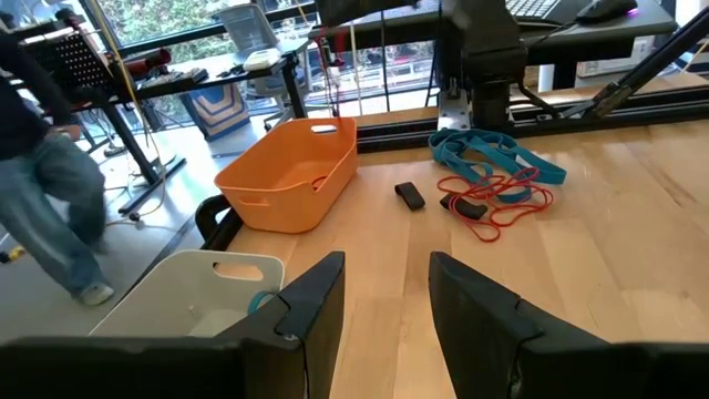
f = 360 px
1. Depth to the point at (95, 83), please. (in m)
It's 1.898 m away.
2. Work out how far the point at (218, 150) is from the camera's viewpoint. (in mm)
It's 3201 mm away.
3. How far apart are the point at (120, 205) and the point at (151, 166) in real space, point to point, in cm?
Looks like 37.3 cm.
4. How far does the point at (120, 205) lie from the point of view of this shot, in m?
I'd say 2.634 m.
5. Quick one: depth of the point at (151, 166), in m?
The depth is 2.802 m.
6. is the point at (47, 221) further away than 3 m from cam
No.
